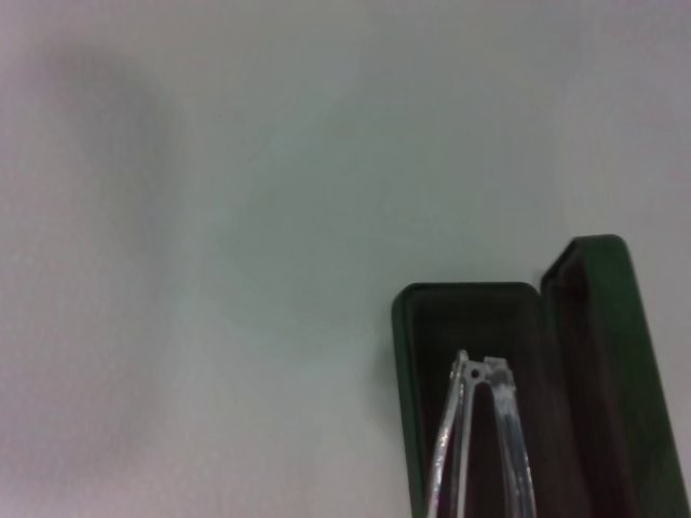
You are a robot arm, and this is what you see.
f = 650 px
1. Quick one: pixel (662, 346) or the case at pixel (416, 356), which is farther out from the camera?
pixel (662, 346)
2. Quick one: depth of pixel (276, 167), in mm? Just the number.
273
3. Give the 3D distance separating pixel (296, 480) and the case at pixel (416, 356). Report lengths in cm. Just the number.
6.4
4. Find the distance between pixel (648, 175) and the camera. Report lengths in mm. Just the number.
326
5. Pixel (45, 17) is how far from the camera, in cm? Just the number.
26.7
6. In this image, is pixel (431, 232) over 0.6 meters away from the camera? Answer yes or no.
No.
